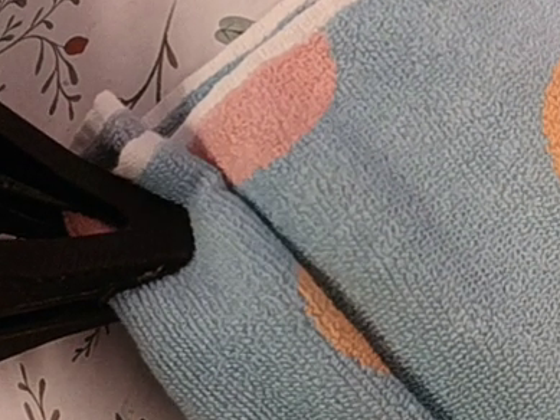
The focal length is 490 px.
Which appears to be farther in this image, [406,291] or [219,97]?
[219,97]

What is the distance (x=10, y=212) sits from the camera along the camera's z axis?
121mm

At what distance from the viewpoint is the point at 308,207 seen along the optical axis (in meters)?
0.10

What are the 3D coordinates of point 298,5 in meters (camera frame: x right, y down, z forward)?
(0.004, -0.051, 0.116)

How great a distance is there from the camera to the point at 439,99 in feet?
0.32

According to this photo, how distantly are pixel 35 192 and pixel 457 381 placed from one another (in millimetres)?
107

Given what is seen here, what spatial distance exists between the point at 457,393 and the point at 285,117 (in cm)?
6.9

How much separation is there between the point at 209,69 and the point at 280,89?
23 mm

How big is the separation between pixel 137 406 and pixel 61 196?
2.33 inches

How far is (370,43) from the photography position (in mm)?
105

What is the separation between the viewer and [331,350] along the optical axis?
8.9 centimetres

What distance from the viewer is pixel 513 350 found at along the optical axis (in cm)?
8.4

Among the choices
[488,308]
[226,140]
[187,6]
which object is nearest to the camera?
[488,308]

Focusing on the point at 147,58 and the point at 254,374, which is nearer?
the point at 254,374

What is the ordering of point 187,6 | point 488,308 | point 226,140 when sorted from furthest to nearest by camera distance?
point 187,6
point 226,140
point 488,308

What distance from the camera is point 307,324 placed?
92mm

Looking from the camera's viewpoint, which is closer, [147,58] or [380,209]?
[380,209]

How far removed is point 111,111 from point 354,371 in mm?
89

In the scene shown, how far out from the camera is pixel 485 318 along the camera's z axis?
87 mm

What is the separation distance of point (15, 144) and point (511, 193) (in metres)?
0.11

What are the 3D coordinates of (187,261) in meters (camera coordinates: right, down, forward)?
(-0.020, 0.011, 0.104)

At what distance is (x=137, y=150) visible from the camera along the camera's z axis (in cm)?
11.3

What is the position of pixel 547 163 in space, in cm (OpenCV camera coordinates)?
(5.4, -1.0, 8.9)
